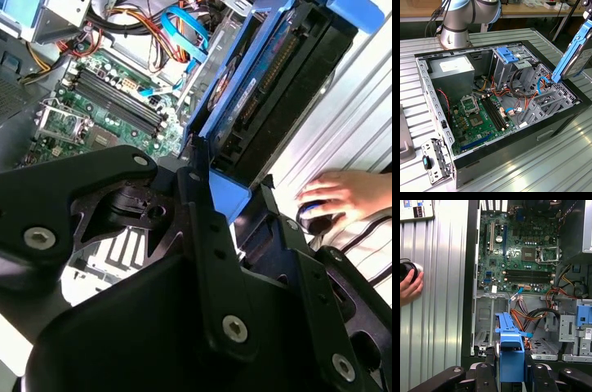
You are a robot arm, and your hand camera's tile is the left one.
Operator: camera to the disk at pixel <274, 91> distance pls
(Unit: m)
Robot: Around 0.127 metres.
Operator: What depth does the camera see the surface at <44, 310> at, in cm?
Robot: It's 6.4 centimetres away.
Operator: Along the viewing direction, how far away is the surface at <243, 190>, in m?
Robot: 0.140 metres or so.
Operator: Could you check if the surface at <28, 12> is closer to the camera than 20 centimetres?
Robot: No
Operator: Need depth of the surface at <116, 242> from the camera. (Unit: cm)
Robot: Roughly 54.6 centimetres.
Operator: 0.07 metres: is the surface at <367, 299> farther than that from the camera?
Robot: Yes
